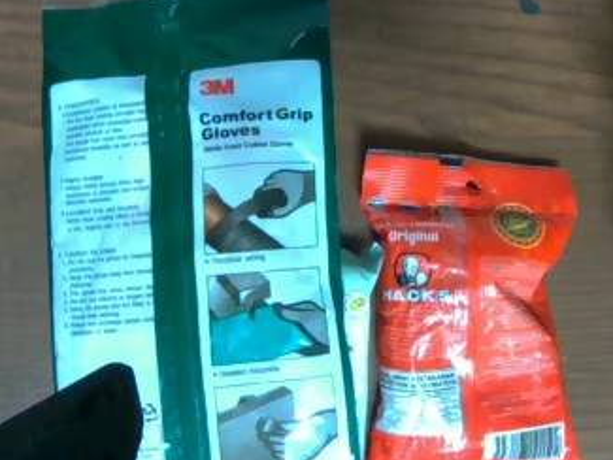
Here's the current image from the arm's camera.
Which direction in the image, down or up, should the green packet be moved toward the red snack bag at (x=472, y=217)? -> down
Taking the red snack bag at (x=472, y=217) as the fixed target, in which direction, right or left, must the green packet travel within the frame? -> right
